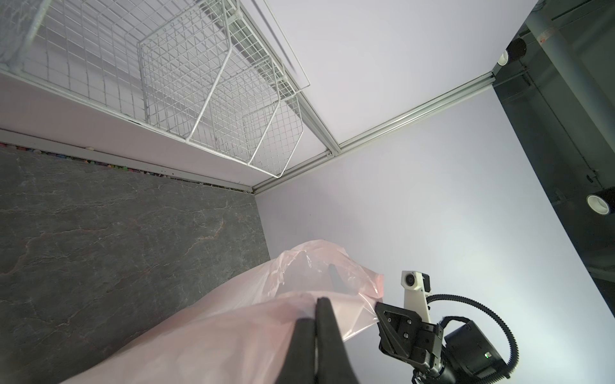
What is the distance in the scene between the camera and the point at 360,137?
0.802 m

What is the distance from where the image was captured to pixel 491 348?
12.95 inches

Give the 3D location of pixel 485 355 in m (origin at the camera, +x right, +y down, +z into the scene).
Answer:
(0.268, 0.237, 0.327)

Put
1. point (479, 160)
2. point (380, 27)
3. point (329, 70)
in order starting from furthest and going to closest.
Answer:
point (479, 160)
point (329, 70)
point (380, 27)

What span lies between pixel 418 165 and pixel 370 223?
0.827 ft

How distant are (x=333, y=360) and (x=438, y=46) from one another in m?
0.624

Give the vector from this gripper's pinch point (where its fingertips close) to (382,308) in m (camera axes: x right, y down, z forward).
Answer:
(0.115, 0.123, 0.241)

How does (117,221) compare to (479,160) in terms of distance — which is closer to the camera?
(117,221)

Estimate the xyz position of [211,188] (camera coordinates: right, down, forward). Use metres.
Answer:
(-0.310, -0.004, 0.686)

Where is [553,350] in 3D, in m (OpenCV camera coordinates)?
(0.685, 0.423, 0.603)

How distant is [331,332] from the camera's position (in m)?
0.073

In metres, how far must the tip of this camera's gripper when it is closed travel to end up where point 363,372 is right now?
0.868

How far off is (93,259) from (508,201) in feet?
3.388

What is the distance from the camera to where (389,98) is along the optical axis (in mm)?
623

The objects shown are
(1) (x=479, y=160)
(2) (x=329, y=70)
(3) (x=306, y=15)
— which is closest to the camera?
(3) (x=306, y=15)

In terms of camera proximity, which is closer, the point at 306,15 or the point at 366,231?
the point at 306,15

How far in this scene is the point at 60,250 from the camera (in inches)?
12.97

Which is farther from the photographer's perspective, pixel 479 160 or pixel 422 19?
pixel 479 160

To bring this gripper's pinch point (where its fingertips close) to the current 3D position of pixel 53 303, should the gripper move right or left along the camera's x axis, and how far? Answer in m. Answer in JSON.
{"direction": "left", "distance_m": 0.363}

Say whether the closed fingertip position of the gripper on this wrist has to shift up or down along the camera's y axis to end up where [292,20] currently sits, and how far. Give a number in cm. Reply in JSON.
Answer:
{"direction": "up", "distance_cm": 28.3}

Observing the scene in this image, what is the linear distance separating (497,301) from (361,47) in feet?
2.555

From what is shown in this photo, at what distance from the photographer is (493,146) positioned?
0.698 meters

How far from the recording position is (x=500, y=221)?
671mm

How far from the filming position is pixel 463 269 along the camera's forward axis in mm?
686

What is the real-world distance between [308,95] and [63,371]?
0.579 meters

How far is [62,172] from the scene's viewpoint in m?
0.364

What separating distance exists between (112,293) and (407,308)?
50.5cm
